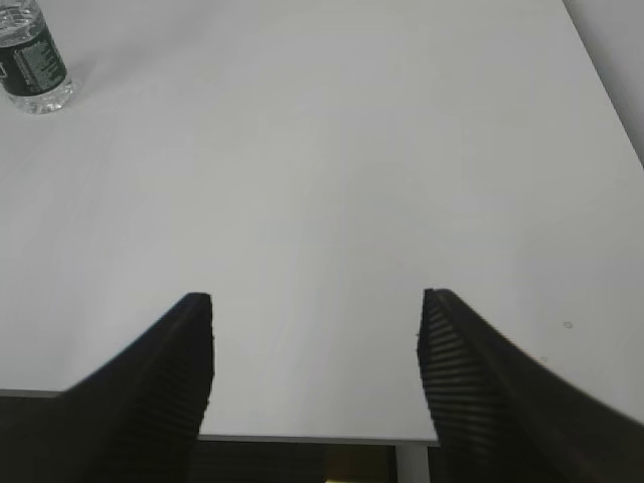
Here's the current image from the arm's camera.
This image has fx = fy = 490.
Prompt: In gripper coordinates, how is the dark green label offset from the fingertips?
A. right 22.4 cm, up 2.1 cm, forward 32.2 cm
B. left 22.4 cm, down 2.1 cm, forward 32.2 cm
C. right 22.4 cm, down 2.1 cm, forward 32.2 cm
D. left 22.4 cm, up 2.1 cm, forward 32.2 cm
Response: D

